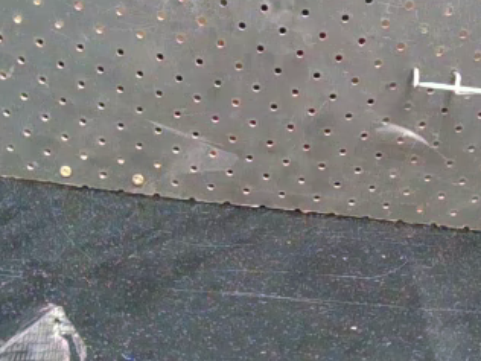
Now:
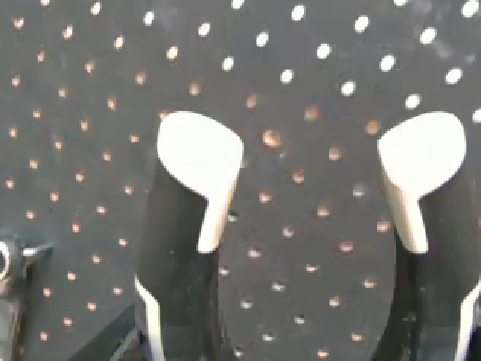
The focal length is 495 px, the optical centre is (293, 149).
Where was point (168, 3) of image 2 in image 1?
out of view
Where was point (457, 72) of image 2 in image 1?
out of view
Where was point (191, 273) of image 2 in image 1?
moved
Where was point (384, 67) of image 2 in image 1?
out of view
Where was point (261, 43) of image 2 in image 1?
out of view
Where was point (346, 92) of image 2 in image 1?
out of view
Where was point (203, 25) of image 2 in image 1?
out of view
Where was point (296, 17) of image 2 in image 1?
out of view
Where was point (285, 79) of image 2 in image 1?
out of view
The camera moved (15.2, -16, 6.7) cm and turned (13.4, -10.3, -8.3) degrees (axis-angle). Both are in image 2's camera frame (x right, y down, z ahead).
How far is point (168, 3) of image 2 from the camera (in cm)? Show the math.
In image 1: out of view, so can't triangulate
Depth by eye ≈ 21.3 cm
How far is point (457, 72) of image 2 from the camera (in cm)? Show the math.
In image 1: out of view, so can't triangulate
Depth by eye ≈ 19.3 cm
